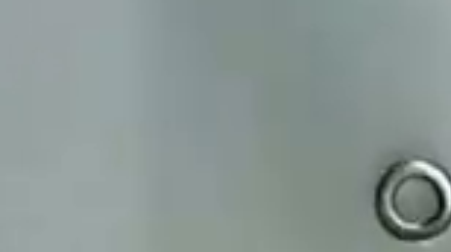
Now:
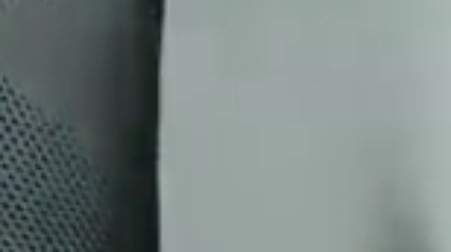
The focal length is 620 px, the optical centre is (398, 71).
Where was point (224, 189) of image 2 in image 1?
[42, 149]
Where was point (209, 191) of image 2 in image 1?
[28, 154]
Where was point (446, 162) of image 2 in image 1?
[278, 94]
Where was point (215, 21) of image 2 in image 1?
out of view
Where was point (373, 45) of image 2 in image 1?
out of view
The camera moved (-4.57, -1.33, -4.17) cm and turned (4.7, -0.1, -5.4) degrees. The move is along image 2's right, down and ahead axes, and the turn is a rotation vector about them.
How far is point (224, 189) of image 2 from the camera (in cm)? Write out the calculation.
In image 1: (42, 149)
Lens distortion: too large to triangulate
Depth ≈ 19.3 cm
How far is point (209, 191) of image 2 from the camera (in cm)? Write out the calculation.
In image 1: (28, 154)
Lens distortion: too large to triangulate
Depth ≈ 19.3 cm
